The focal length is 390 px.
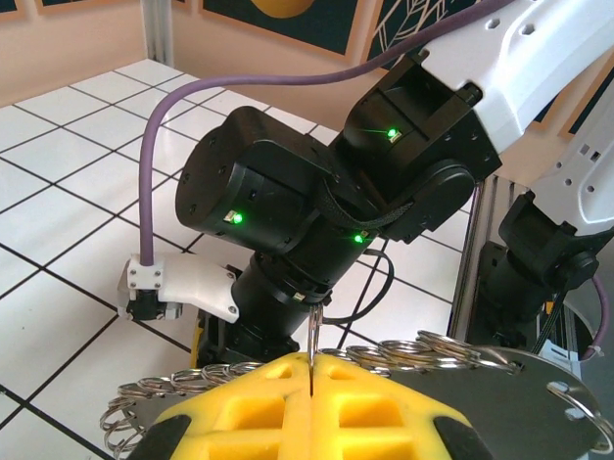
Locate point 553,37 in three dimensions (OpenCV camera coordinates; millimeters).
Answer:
(118, -92, 186)

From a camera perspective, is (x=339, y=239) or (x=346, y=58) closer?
(x=339, y=239)

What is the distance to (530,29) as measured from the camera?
187 mm

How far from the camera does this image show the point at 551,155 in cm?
64.9

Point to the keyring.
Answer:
(313,334)

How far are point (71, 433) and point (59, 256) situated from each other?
0.616ft

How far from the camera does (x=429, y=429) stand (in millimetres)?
60

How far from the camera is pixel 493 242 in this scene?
540 millimetres

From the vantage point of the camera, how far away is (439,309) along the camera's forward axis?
44.2 centimetres

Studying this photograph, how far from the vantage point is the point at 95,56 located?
722 mm

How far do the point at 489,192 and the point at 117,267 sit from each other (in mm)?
579

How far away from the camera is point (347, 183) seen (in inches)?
8.25

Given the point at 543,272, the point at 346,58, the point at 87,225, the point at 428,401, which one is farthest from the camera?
the point at 346,58

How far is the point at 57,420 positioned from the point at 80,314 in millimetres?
96

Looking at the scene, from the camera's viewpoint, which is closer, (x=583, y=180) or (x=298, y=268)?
(x=298, y=268)

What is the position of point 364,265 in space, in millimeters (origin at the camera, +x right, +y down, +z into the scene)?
(70, 44, 473)

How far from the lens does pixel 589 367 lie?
1.377 feet

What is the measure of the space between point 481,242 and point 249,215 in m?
0.45
